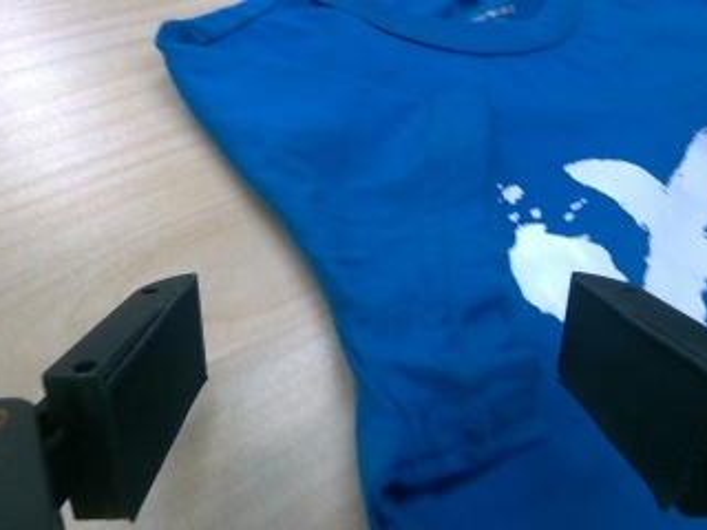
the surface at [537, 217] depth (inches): 6
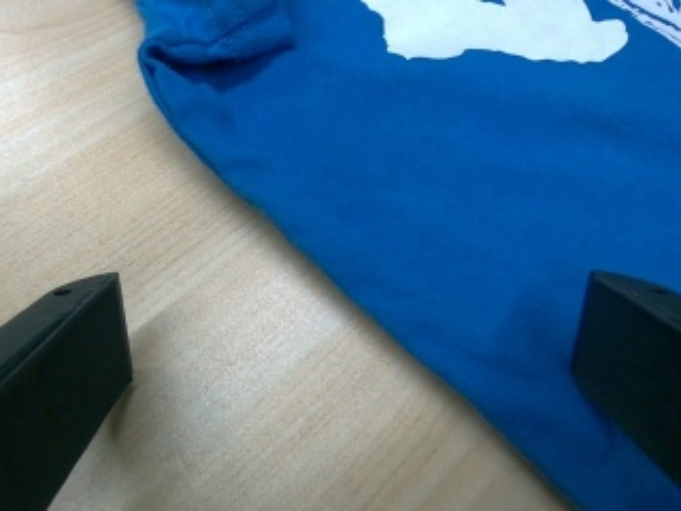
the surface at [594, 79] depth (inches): 5
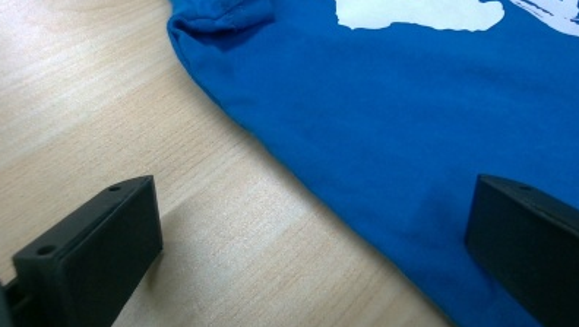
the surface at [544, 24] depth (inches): 6
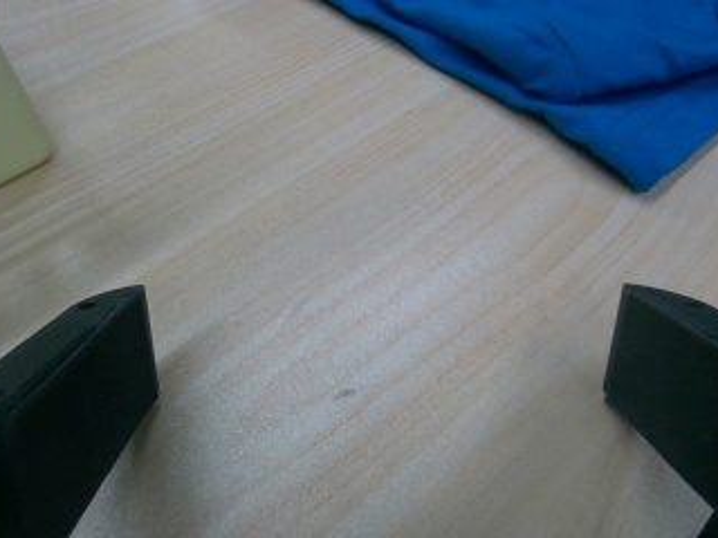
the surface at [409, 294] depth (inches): 4
